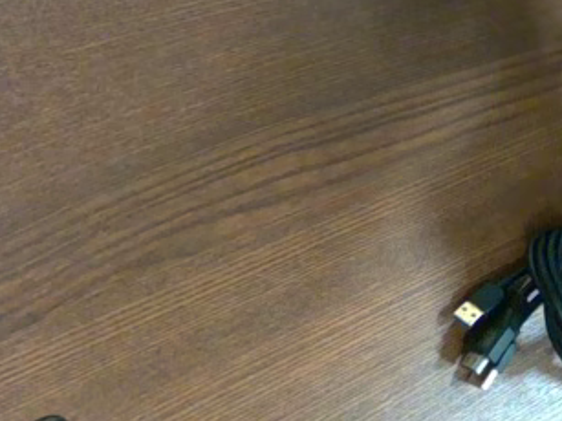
- How far is the point at (85, 77) from me, looking through this camera (m)? Leave out the unit.
= 0.296
- camera to the point at (202, 383) distance pls
I need it in m. Leave out the unit.
= 0.280
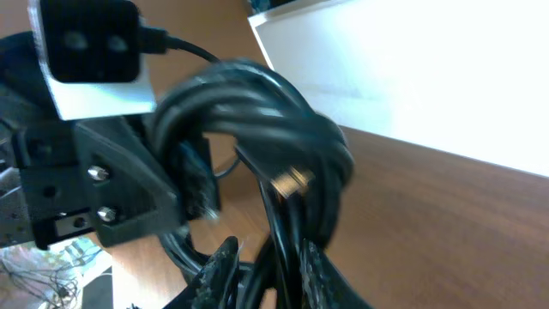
- How far is the point at (532, 145) from me, looking through this camera (m)? Leave out the unit.
= 0.473
- camera to the point at (395, 87) distance pls
I need it in m. Leave out the unit.
= 0.639
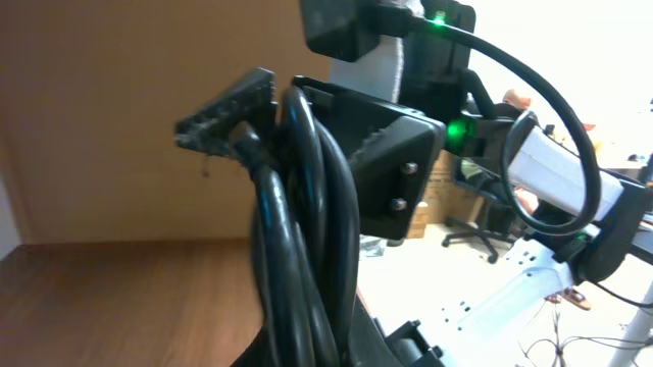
- How far is the point at (635, 346) from me, looking through this camera (m)? Leave out the unit.
= 1.123
- camera to the point at (64, 94) distance pls
I need it in m. Leave out the unit.
= 0.717
